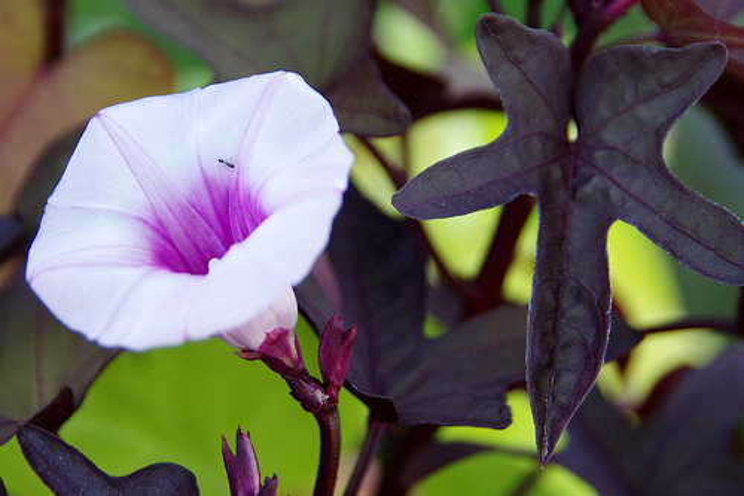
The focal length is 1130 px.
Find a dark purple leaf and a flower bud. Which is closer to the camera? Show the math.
Dark purple leaf: pixel (401, 338), depth ≈ 19.2 cm
Flower bud: pixel (335, 355), depth ≈ 15.6 cm
Compare the depths: 15.6 < 19.2
Answer: flower bud
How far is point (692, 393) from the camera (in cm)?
24.6
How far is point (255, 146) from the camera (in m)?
0.15
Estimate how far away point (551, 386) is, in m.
0.15
